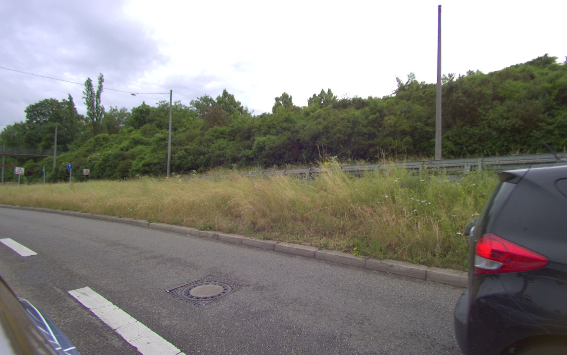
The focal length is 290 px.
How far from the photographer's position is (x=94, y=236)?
25.9 feet

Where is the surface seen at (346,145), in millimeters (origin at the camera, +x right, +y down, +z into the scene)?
(5792, -2618, 25460)

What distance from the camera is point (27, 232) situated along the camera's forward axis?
9.14 metres

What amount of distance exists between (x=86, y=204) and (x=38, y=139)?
81889 mm

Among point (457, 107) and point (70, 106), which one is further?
point (70, 106)

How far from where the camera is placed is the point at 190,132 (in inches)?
1833

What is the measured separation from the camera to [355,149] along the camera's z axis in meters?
24.4

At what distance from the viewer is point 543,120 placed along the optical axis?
17.5 m

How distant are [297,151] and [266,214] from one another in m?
20.9

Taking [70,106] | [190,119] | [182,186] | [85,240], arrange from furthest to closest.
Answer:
[70,106]
[190,119]
[182,186]
[85,240]

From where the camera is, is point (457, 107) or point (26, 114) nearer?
point (457, 107)

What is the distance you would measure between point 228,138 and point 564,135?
30.6 meters

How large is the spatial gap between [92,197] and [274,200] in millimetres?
10111

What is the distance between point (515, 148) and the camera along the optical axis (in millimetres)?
18205

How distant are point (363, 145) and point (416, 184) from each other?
56.4 ft

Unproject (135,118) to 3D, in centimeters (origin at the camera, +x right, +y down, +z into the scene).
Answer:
(-3487, -1379, 7168)

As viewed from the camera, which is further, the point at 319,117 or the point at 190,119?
the point at 190,119

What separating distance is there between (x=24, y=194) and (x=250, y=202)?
1908 cm

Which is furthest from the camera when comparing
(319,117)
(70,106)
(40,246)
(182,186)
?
(70,106)

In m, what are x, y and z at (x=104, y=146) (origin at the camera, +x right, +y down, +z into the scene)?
(-31.20, -5.18, 52.80)

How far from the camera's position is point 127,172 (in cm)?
4306

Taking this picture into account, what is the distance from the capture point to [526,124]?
17881 millimetres

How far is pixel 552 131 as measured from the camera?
1718cm
